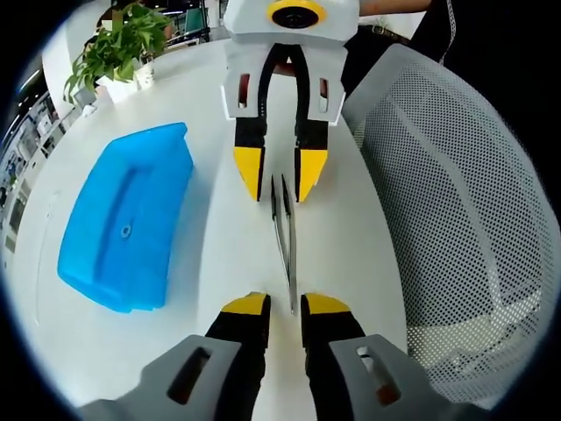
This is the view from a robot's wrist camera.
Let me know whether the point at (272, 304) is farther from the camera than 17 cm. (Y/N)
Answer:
N
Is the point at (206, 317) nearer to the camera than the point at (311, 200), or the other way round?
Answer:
The point at (206, 317)
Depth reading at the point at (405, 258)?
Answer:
16.5 cm
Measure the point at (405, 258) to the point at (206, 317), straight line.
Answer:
19.8 cm
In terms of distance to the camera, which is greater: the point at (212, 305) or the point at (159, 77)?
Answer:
The point at (159, 77)
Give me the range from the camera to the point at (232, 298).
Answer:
12.1 cm
